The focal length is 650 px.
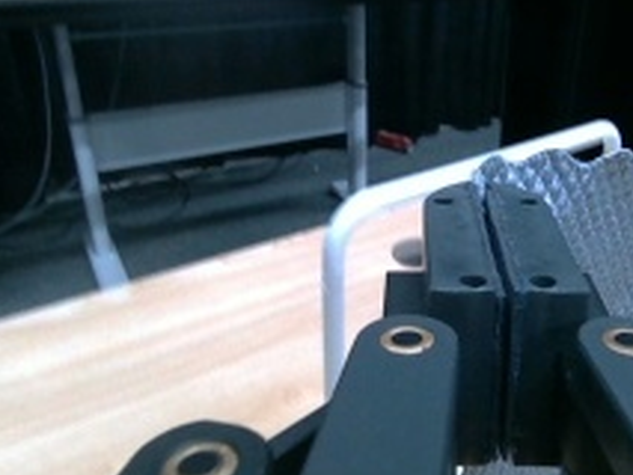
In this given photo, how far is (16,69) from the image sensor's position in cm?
179.7

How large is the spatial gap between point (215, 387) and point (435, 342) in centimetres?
36.8

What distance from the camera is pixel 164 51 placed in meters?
1.913

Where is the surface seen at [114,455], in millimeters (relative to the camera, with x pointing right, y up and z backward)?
(-108, -119, -379)

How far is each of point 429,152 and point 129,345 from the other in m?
2.023

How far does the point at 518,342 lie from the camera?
0.252ft

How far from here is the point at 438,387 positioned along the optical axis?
2.48 inches

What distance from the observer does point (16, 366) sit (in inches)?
17.60

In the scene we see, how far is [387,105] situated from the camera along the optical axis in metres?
2.360

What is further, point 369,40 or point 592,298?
point 369,40

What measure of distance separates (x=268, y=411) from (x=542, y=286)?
34.0 centimetres

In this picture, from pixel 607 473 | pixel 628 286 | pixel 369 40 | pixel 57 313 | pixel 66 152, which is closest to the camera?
pixel 607 473

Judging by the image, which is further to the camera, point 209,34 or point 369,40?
point 369,40

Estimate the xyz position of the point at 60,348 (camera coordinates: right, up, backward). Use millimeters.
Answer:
(-166, -73, -460)

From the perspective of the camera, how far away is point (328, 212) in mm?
1948

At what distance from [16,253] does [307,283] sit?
149.4 cm

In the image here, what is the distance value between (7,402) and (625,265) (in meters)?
0.384

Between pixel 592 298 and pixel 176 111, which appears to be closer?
pixel 592 298

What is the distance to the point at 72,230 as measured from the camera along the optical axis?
1893mm

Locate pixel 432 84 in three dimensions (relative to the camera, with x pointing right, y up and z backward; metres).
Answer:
(0.444, 0.585, -2.405)

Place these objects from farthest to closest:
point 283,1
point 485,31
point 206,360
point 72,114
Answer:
1. point 485,31
2. point 72,114
3. point 283,1
4. point 206,360

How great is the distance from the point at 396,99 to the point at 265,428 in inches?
82.82

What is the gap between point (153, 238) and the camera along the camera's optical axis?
183.8 cm
